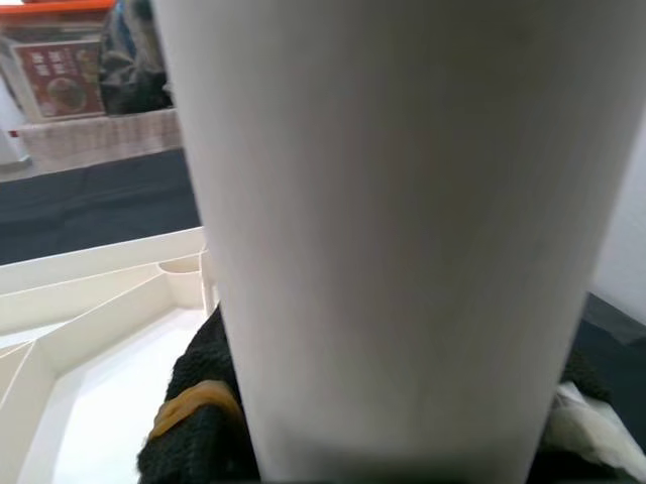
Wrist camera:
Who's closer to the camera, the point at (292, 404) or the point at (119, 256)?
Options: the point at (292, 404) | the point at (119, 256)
the point at (292, 404)
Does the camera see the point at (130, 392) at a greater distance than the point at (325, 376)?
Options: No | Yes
Yes
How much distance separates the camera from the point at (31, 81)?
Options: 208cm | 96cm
96cm
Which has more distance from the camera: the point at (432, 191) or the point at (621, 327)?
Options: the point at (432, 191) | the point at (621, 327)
the point at (621, 327)
